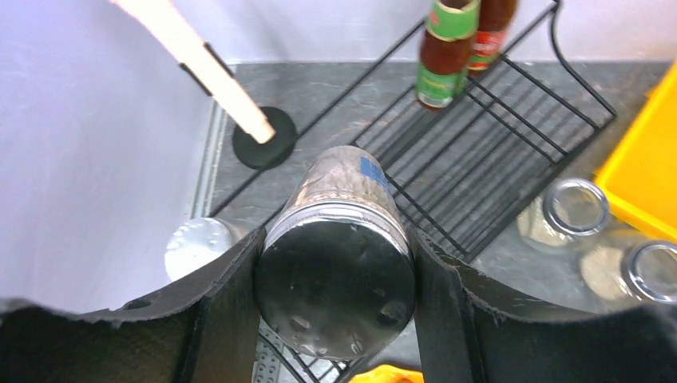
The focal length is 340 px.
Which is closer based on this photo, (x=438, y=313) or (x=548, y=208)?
(x=438, y=313)

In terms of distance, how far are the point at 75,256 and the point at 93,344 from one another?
48.5 cm

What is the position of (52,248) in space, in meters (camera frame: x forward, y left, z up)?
(0.390, 0.334, -0.065)

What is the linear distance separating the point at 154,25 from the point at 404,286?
1.188 feet

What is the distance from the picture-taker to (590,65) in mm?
545

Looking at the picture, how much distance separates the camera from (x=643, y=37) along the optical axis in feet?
1.619

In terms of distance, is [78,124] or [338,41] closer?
[78,124]

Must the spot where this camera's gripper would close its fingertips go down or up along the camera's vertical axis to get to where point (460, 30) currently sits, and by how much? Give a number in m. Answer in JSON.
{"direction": "up", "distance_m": 0.156}

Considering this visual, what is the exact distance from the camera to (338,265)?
110mm

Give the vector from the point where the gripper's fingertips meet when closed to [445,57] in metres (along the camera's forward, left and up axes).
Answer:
(0.170, -0.096, 0.144)

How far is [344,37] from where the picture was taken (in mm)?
564

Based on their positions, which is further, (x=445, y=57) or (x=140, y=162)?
(x=140, y=162)

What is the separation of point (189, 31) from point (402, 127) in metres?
0.339

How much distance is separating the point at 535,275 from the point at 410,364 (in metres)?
0.217

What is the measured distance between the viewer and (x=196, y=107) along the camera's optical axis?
0.641m

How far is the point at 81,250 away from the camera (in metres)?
0.430

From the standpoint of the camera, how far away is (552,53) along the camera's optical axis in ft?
1.790

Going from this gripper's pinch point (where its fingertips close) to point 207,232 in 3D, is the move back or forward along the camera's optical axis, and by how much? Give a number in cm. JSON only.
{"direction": "forward", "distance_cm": 12.2}

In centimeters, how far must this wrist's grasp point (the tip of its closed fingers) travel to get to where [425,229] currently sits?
39.6

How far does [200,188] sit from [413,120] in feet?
1.281

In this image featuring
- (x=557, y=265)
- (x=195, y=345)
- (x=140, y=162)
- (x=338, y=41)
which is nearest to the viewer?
(x=195, y=345)

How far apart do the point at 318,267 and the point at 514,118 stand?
535 mm

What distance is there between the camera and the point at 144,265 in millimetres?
542

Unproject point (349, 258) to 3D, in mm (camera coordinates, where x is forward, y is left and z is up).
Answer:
(109, -2, -21)

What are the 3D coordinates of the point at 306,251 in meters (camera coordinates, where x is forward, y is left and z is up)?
(0.110, 0.012, -0.019)

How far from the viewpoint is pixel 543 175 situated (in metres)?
0.515

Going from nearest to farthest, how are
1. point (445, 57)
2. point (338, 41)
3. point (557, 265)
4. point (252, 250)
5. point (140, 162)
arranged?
point (252, 250) → point (445, 57) → point (557, 265) → point (140, 162) → point (338, 41)
